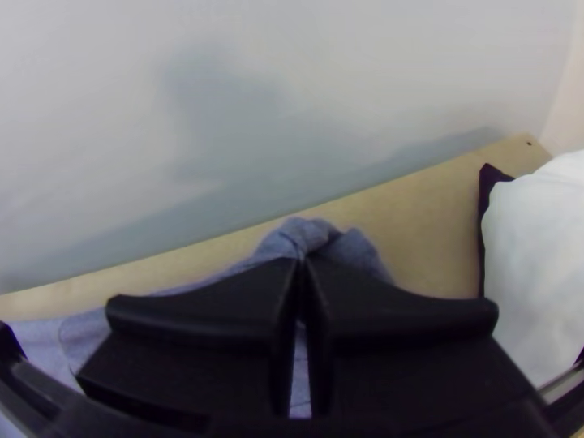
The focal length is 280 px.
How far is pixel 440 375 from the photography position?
33mm

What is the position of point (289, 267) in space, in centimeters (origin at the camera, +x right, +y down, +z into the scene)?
(-0.1, 1.5, 8.4)

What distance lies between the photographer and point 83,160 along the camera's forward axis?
0.642 feet

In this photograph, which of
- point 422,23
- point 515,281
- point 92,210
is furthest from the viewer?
point 92,210

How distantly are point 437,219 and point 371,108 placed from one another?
12.7 cm

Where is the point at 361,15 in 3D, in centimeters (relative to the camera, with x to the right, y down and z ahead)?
(5.6, -16.4, 17.8)

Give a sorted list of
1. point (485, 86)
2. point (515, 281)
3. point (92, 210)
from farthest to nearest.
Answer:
point (485, 86), point (92, 210), point (515, 281)

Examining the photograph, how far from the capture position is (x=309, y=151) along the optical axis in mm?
271

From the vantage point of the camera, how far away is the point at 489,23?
7.84 inches

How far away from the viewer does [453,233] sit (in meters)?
0.206

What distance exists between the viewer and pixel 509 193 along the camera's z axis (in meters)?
0.142

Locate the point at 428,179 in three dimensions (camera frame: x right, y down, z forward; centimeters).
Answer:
(13.0, -3.5, 24.2)

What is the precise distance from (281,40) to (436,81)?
18.2 cm

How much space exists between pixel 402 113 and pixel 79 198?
0.354 m

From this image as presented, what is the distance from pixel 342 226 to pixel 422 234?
6.8cm

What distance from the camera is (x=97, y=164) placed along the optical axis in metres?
0.205

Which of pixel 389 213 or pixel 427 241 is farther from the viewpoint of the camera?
pixel 389 213

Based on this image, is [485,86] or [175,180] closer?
[175,180]

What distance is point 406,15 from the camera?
0.602ft

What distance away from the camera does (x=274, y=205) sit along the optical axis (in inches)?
12.21

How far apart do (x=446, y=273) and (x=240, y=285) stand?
0.596 feet

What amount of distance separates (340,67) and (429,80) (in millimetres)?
113

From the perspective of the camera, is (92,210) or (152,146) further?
(92,210)
